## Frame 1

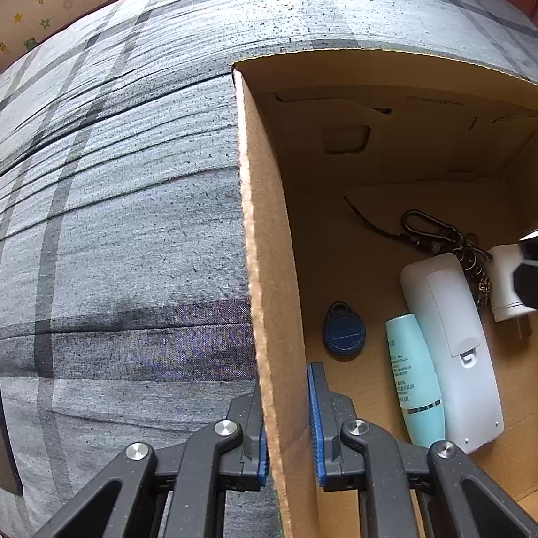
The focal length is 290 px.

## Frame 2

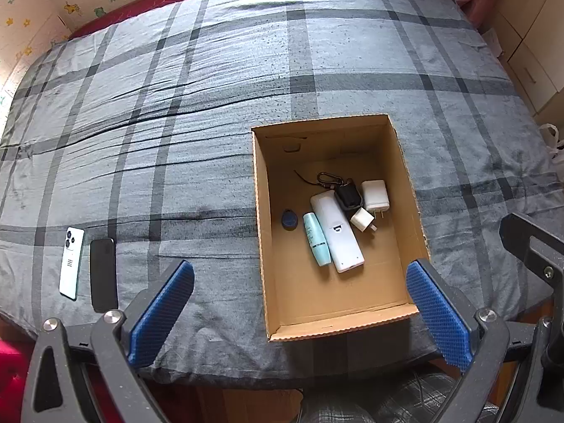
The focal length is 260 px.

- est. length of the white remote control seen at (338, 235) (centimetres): 13
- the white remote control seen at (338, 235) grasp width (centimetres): 4
